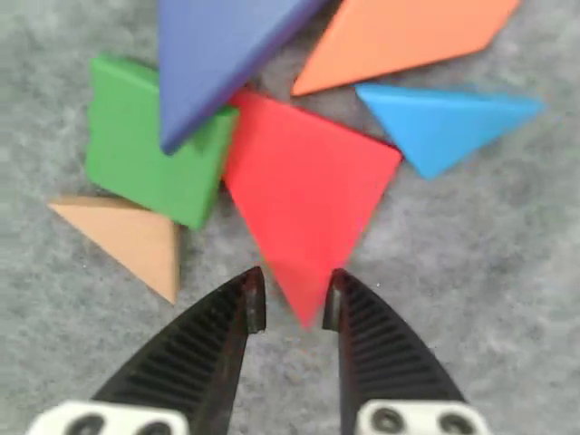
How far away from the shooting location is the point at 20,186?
11.9cm

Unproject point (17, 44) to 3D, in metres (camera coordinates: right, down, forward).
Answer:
(-0.071, -0.044, 0.103)

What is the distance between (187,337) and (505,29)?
0.361ft

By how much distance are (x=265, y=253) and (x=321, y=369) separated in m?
0.059

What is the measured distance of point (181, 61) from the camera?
9.3 cm

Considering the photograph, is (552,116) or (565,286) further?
(565,286)

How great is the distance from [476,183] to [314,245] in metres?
0.053

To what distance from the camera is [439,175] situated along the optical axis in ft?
0.405

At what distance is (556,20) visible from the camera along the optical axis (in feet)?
0.346

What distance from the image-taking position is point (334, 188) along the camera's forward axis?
0.117 metres

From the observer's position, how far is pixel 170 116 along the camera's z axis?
0.316 feet

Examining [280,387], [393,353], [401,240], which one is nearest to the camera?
[393,353]

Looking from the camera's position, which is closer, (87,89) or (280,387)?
(87,89)

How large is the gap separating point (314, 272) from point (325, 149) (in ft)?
0.131

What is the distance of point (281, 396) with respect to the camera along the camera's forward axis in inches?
6.39

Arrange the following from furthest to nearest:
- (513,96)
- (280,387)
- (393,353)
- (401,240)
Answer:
(280,387)
(401,240)
(513,96)
(393,353)

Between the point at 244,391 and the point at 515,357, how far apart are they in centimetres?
10.6

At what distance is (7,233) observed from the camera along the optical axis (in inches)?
4.94

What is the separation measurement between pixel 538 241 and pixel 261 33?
0.110 metres

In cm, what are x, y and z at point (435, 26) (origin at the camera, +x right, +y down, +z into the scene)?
(3.2, -4.5, 9.6)

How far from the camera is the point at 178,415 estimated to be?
0.072 meters

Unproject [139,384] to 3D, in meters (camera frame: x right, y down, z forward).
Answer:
(-0.031, 0.032, 0.080)

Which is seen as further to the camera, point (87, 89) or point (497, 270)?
point (497, 270)
